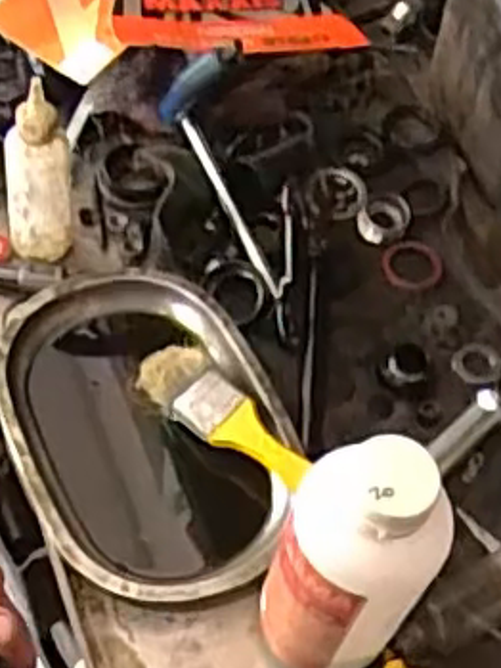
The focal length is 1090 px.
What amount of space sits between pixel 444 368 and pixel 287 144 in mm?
197

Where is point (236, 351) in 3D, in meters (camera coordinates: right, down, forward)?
(-0.009, 0.011, 0.677)

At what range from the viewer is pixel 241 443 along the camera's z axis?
2.093 feet

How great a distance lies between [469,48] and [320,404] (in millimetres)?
265

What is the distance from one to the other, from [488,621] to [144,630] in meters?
0.194

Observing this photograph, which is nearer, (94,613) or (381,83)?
(94,613)

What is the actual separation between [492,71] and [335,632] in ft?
1.319

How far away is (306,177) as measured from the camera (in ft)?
2.629

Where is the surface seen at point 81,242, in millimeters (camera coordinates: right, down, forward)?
(-116, -63, 752)

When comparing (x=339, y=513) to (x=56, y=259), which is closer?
(x=339, y=513)

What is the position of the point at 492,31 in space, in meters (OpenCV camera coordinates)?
(0.158, -0.196, 0.721)

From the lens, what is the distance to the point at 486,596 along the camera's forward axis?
2.024 feet

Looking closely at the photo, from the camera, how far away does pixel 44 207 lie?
70.0 cm

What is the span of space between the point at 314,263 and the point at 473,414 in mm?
155

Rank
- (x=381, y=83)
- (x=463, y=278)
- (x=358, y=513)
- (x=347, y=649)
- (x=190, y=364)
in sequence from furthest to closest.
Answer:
(x=381, y=83), (x=463, y=278), (x=190, y=364), (x=347, y=649), (x=358, y=513)

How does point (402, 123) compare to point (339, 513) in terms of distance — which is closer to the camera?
point (339, 513)

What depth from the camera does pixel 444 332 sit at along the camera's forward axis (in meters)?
0.726

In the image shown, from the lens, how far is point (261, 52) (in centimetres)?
81.7

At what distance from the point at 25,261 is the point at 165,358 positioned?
0.124m

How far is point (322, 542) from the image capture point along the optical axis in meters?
0.480

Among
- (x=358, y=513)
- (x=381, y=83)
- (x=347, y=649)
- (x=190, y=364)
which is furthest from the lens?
(x=381, y=83)

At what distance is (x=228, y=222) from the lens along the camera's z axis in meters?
0.751

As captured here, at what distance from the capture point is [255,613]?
60.9 cm
